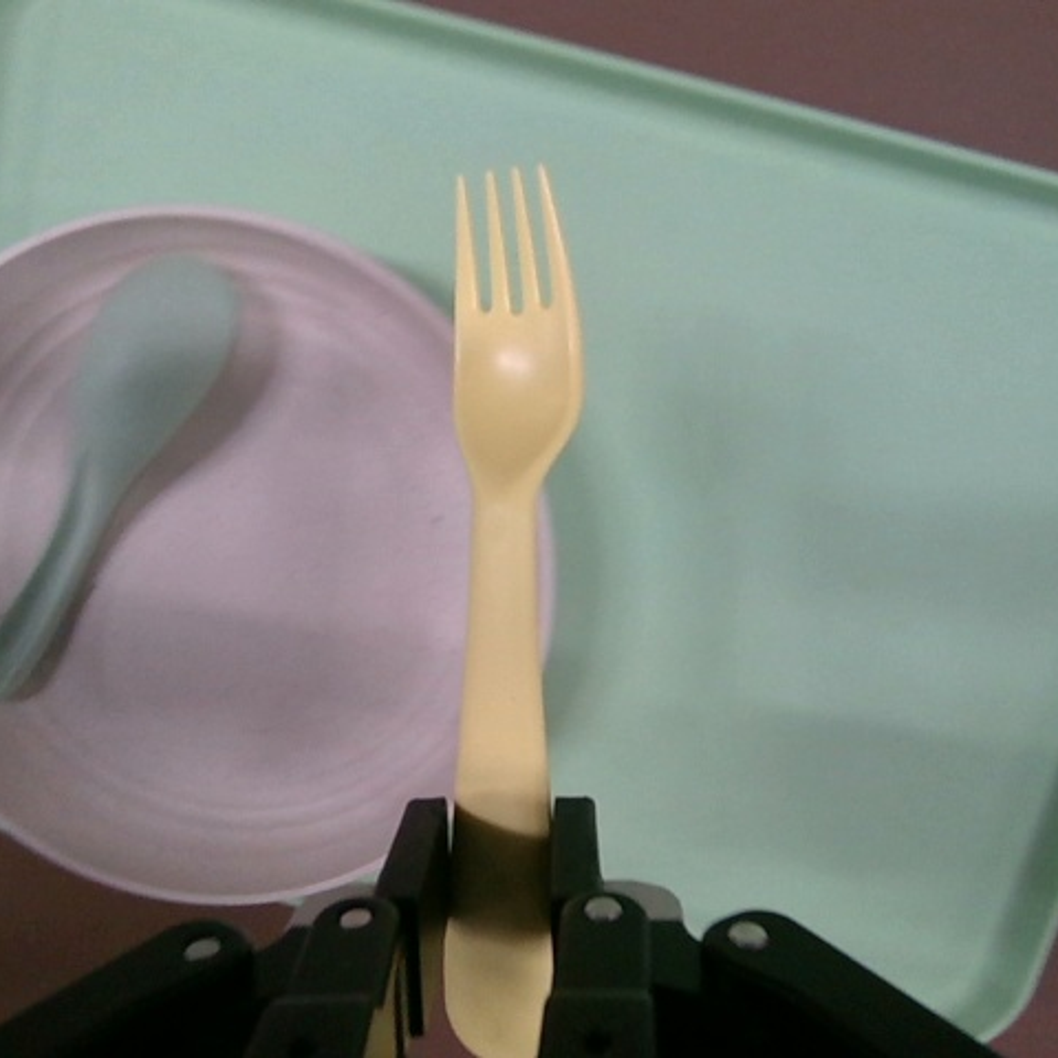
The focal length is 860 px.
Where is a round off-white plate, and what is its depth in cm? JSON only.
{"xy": [267, 664], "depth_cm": 26.7}
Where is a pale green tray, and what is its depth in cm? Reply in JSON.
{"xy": [904, 552], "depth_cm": 25.9}
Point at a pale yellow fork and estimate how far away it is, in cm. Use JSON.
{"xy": [508, 486], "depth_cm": 15.4}
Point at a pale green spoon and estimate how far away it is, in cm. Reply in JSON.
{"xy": [100, 497], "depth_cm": 25.1}
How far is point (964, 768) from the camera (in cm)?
27.0
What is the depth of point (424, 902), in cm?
13.1
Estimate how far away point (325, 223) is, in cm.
24.8
